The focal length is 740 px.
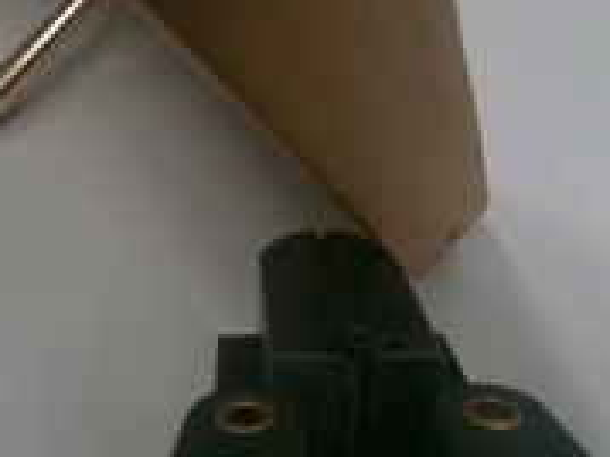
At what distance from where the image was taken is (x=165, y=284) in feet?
0.465

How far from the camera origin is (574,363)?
0.461 ft

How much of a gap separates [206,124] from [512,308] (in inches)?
2.89

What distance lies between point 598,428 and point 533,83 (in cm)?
7.7

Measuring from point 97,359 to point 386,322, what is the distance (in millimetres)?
71

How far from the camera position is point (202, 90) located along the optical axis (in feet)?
0.536

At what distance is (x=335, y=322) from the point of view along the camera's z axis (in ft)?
0.270

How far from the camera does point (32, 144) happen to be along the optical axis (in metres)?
0.154

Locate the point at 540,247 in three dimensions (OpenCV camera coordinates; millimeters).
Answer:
(47, 4, 151)

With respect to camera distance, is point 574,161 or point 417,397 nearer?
point 417,397

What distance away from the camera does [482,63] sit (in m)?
0.172

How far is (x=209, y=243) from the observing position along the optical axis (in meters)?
0.147

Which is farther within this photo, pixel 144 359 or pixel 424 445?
pixel 144 359

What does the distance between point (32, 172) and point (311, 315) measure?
0.299ft

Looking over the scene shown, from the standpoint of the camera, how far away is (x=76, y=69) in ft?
0.538

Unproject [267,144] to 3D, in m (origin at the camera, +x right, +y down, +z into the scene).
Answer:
(-0.008, -0.018, 0.158)

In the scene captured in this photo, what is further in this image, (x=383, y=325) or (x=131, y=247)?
(x=131, y=247)

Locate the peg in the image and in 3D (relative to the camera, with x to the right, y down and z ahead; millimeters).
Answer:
[35, 52], at (-60, -39, 161)
